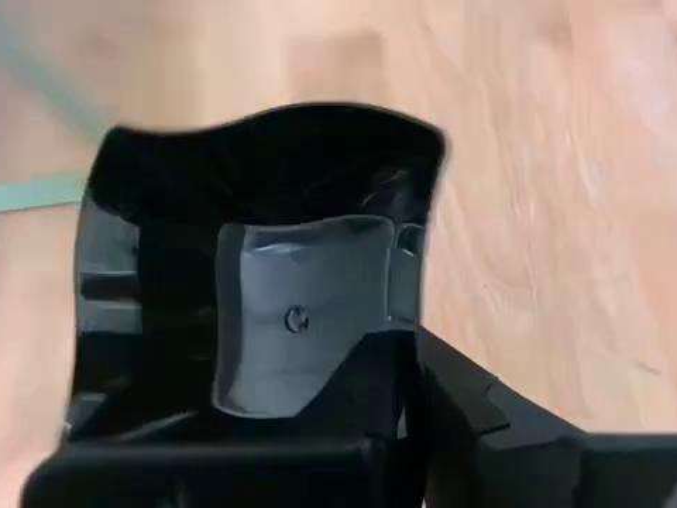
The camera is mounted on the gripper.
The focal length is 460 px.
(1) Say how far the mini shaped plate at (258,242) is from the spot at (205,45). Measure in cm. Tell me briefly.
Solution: Around 15.2 centimeters.
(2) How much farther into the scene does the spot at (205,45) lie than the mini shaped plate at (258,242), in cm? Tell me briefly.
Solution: My estimate is 10.0 centimeters.
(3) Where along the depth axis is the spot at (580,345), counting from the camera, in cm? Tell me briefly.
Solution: Depth: 18.3 centimeters.
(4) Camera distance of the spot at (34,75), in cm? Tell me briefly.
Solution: Roughly 24.3 centimeters from the viewpoint.
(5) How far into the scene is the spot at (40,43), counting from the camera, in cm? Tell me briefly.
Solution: About 24.8 centimeters from the camera.
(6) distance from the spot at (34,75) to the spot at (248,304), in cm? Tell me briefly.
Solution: Roughly 20.2 centimeters in a straight line.
